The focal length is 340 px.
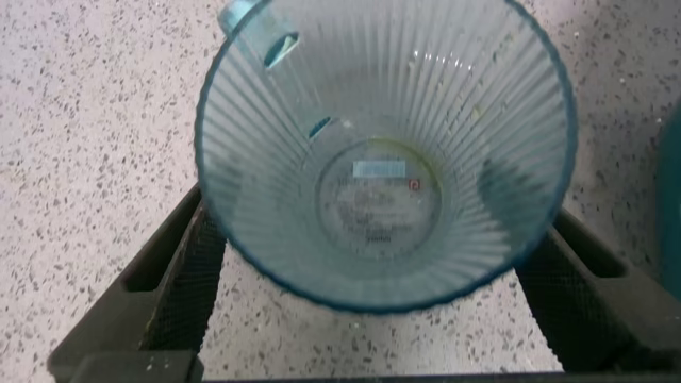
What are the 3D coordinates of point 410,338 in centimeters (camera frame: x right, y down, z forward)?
(3.7, 7.2, 16.5)

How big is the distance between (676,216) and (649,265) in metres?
0.03

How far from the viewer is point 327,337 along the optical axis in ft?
0.56

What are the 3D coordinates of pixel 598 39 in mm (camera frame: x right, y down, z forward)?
(143, -81, 183)

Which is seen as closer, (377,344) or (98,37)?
(377,344)

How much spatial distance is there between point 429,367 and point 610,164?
134 mm

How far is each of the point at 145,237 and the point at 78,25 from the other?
159mm

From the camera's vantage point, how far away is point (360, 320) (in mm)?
169

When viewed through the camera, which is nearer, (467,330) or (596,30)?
(467,330)

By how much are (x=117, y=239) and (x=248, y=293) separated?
0.276ft

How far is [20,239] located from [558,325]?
10.61 inches

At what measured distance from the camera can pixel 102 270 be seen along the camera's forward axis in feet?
0.63

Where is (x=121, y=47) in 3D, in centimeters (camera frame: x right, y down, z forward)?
(-13.9, -9.3, 22.2)

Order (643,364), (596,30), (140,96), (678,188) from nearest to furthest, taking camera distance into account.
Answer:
(643,364) < (678,188) < (596,30) < (140,96)

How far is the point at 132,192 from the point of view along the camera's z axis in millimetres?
200

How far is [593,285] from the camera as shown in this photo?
78mm

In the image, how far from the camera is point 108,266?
192 millimetres

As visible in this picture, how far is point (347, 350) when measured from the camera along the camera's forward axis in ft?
0.55

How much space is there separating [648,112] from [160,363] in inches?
9.14

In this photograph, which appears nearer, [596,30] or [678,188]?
[678,188]

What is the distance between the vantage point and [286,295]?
0.580 ft

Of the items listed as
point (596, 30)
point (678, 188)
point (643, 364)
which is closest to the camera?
point (643, 364)

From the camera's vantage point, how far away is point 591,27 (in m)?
0.18
